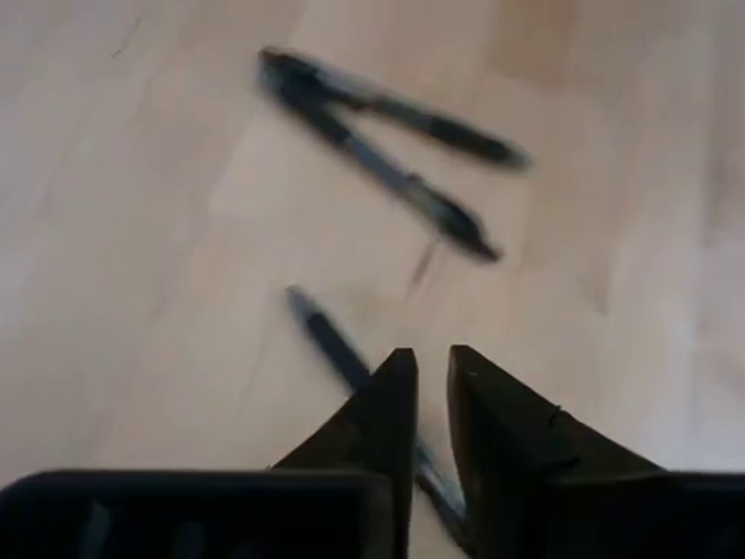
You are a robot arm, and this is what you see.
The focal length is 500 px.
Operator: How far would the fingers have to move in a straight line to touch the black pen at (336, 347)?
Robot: 9.9 centimeters
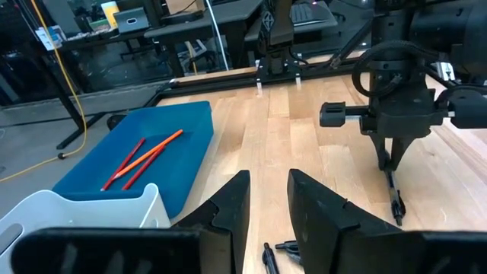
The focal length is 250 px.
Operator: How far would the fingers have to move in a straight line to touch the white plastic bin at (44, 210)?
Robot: 36.4 centimeters
